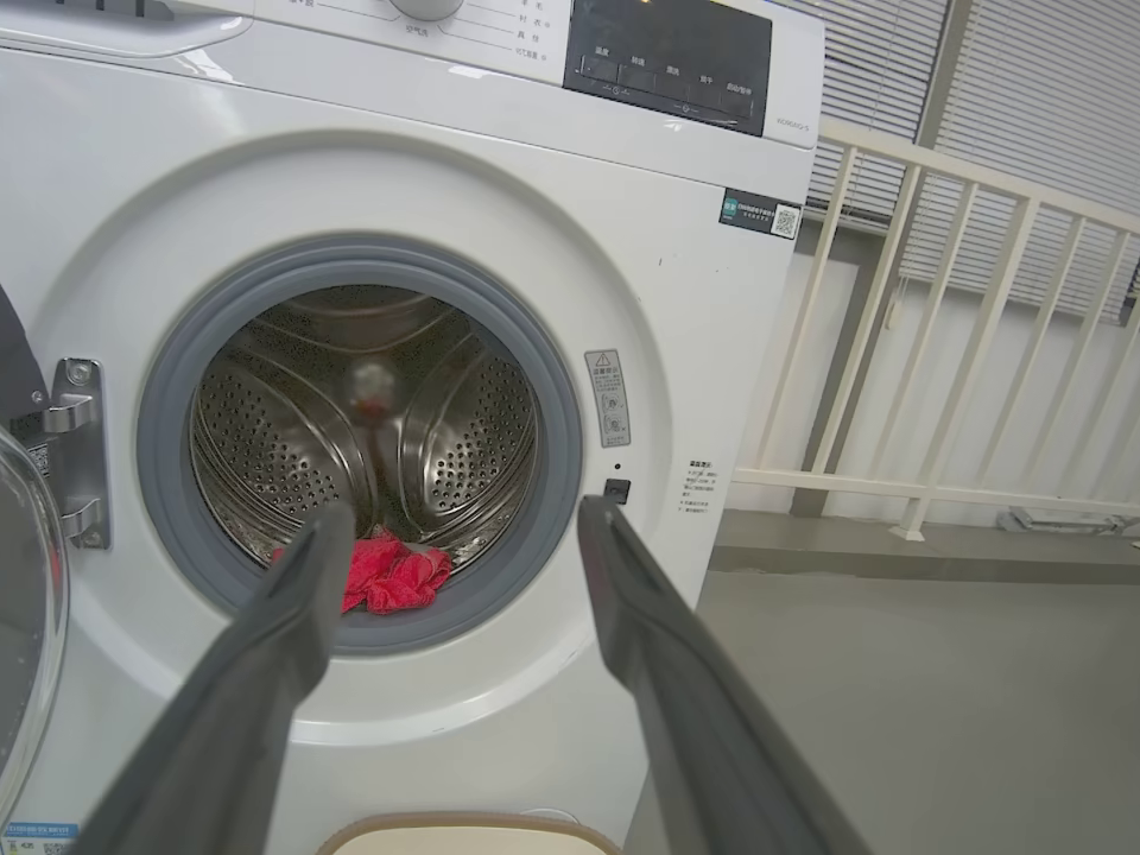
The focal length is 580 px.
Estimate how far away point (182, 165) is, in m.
0.35
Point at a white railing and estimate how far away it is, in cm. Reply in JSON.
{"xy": [1038, 479], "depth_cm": 177.9}
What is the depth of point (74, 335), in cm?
38.2
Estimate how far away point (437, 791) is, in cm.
53.6
